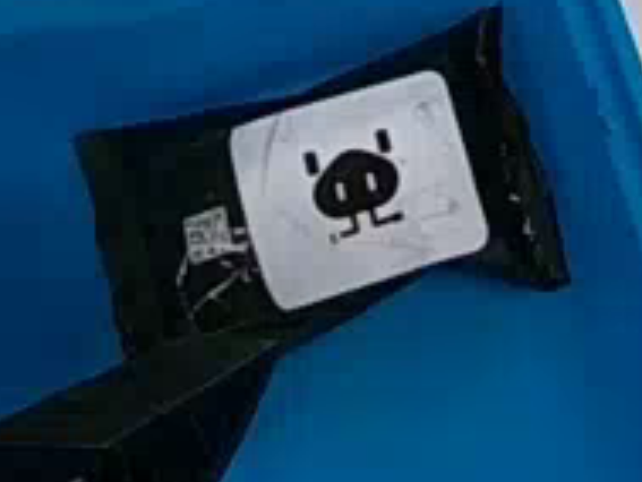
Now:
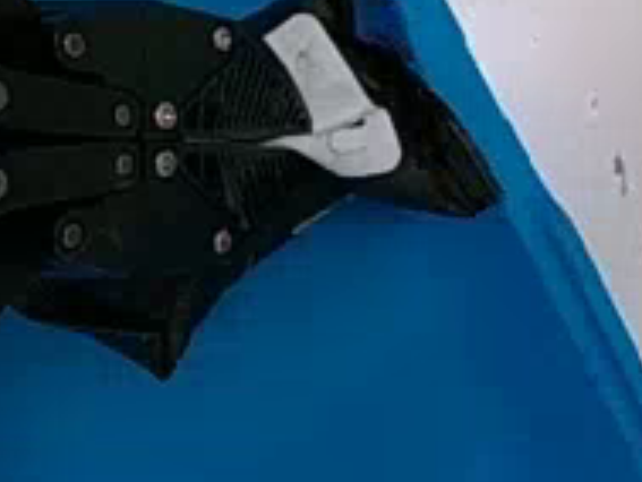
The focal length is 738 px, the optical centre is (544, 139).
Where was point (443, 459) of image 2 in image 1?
out of view
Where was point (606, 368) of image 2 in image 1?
out of view
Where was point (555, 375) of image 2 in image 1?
out of view
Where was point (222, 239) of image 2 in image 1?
on the gripper
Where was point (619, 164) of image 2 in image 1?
out of view
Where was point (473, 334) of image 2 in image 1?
out of view
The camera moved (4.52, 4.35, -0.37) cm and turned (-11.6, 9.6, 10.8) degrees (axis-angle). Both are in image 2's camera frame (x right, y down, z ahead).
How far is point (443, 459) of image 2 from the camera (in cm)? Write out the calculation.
Same point in image 1: out of view, so can't triangulate
Depth by eye ≈ 27.0 cm
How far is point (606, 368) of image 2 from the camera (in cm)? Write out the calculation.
Same point in image 1: out of view, so can't triangulate
Depth by eye ≈ 21.7 cm
